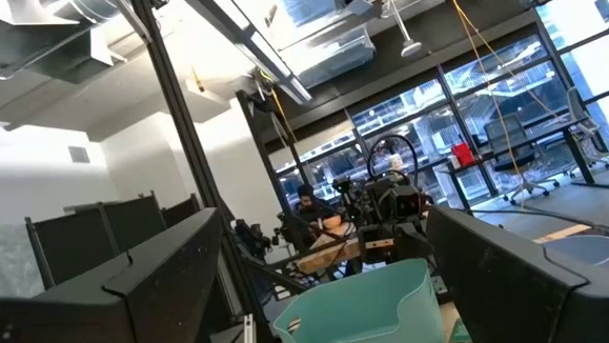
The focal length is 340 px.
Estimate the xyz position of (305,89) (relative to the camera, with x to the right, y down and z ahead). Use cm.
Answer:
(1.2, -112.5, 472.5)

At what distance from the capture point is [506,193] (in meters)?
4.505

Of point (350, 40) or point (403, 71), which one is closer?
point (350, 40)

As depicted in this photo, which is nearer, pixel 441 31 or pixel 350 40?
pixel 350 40

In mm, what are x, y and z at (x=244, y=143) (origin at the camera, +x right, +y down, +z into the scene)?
(-701, -327, 3999)

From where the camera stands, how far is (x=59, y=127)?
363.5 cm

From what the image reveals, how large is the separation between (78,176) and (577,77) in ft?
19.925

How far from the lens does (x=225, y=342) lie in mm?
3678

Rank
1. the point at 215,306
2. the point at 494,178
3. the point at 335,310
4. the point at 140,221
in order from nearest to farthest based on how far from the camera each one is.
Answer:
the point at 335,310
the point at 140,221
the point at 215,306
the point at 494,178

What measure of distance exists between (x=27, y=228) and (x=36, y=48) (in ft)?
4.239

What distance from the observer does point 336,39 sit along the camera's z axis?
13.805 ft

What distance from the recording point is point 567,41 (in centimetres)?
436.8

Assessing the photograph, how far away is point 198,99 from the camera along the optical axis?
3.839 m

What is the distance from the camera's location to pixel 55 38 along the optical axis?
82.96 inches

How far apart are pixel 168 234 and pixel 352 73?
5044 mm

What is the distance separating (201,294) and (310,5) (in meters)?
3.705

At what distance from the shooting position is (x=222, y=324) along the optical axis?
415.0 cm

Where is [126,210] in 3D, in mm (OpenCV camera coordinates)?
(-1499, 331, 2860)

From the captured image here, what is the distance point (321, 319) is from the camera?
27.89 inches

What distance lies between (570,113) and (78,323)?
18.124 feet

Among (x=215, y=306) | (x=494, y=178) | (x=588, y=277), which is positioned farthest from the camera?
(x=494, y=178)

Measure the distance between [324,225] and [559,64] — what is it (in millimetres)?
4017
